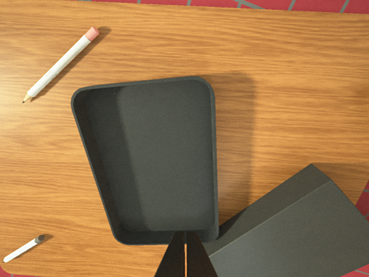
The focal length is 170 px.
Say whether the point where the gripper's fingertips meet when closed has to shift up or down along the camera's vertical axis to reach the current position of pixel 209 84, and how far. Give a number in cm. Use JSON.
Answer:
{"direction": "up", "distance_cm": 11.3}

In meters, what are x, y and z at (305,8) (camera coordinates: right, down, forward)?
(0.114, -0.122, 0.163)

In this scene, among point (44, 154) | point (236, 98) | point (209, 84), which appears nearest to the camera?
point (209, 84)

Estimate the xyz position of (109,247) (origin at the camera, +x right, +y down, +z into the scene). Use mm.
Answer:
(-126, 185, 294)

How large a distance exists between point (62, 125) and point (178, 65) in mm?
161

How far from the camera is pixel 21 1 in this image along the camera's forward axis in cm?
17.0

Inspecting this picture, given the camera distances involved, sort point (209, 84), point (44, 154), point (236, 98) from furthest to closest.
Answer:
point (44, 154), point (236, 98), point (209, 84)

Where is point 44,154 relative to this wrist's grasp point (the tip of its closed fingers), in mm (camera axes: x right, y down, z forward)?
(-188, -41, 120)

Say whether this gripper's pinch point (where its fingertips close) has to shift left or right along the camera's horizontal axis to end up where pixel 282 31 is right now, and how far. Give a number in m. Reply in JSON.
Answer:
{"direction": "right", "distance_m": 0.095}

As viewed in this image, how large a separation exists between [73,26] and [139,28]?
0.067 meters

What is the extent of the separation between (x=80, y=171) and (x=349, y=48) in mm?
341

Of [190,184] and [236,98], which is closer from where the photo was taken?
[236,98]

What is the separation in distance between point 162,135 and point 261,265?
0.733 feet

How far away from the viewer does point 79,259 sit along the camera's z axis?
30.9cm

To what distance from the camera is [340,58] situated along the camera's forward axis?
175 mm

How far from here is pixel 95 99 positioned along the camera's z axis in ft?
0.654

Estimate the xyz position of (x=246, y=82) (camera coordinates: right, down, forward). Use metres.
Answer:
(0.067, -0.061, 0.188)

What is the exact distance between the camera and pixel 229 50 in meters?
0.178

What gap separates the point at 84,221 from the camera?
27.5 centimetres

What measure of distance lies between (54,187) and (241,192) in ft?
0.874

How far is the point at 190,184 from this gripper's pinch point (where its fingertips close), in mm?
124

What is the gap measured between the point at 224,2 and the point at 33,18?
0.625 ft

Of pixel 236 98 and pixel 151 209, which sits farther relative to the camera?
pixel 151 209

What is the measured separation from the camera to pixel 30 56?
0.618ft

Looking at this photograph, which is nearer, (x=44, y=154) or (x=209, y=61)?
(x=209, y=61)

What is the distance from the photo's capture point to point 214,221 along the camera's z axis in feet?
0.846

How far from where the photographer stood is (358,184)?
227 millimetres
